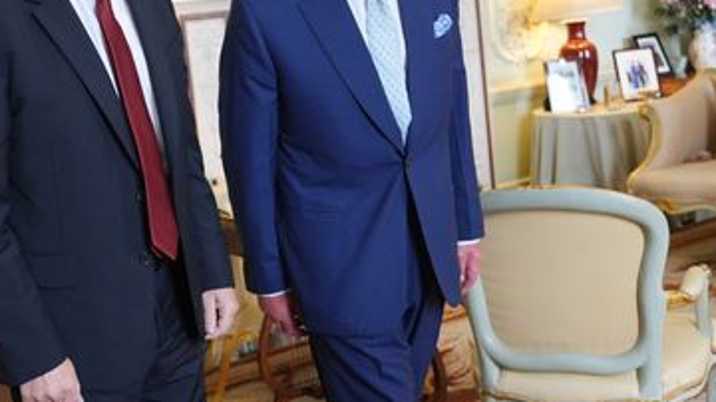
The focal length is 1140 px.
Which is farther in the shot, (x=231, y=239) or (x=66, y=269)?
(x=231, y=239)

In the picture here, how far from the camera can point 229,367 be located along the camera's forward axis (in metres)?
4.08

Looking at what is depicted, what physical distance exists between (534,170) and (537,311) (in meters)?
3.63

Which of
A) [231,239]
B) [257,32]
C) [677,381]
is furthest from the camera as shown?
[231,239]

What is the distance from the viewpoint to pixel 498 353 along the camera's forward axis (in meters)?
2.81

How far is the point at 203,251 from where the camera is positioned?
6.39 feet

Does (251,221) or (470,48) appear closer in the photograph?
(251,221)

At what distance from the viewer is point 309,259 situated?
215 cm

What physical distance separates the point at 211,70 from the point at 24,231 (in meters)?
3.61

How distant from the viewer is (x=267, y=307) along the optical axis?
7.27 ft

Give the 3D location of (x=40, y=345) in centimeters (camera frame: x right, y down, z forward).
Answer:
(-47, 21, 168)

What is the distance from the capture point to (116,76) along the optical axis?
1.80 metres

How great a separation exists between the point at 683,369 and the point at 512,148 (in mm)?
3791

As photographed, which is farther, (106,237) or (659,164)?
(659,164)

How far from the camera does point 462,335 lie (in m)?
4.55

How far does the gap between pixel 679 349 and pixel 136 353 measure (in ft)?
4.98

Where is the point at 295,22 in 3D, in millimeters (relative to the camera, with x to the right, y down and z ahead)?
(-116, -329, 2109)

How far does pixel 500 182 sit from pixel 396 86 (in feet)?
14.2

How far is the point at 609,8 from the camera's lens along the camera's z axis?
20.1ft

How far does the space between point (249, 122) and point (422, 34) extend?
0.38m

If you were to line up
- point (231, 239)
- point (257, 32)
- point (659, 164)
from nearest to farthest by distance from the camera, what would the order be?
1. point (257, 32)
2. point (231, 239)
3. point (659, 164)

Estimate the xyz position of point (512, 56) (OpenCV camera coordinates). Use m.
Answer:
(0.87, -0.82, 6.45)

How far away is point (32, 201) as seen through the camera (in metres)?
1.71
